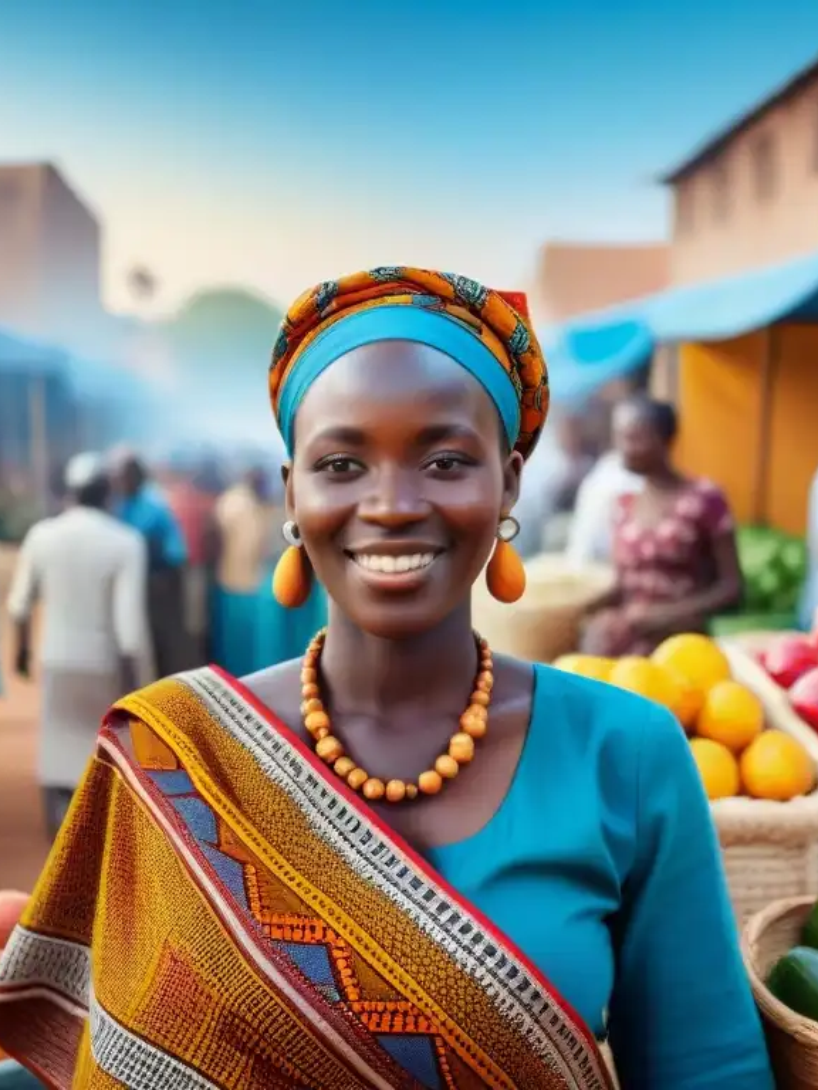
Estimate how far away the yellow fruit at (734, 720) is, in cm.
259.8
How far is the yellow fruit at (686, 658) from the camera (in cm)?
281.6
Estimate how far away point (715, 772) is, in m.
2.44
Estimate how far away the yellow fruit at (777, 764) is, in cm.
242.0
